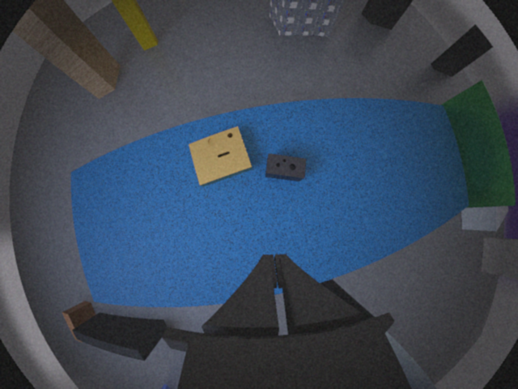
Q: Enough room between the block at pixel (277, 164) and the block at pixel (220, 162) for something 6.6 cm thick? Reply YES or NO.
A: NO
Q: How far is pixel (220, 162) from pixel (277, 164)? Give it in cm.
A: 13.6
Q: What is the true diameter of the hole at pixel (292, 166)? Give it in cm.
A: 1.6
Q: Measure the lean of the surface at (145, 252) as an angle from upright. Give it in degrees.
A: 90
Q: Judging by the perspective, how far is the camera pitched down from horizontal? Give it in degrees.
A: 86
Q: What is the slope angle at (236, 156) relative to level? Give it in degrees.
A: 0
